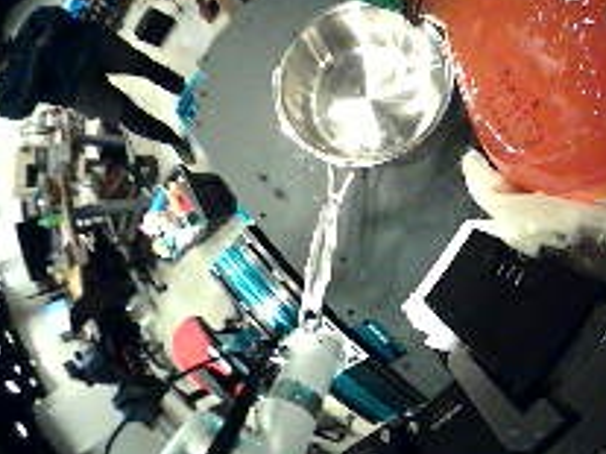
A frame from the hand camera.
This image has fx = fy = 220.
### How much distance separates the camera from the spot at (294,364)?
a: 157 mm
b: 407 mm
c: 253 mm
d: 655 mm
b

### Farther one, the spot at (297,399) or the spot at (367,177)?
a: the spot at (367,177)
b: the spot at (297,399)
b

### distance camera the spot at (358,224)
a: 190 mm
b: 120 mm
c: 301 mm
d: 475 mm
c

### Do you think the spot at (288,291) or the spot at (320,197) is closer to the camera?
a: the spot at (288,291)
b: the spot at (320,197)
b

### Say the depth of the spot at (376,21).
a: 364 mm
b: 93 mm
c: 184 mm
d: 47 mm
c

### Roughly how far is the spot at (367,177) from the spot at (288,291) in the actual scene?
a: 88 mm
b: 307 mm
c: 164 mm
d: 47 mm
b

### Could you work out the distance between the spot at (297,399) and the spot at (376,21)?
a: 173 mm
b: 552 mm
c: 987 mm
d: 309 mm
b

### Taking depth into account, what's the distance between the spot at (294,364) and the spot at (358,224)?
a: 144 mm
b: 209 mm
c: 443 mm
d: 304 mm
d

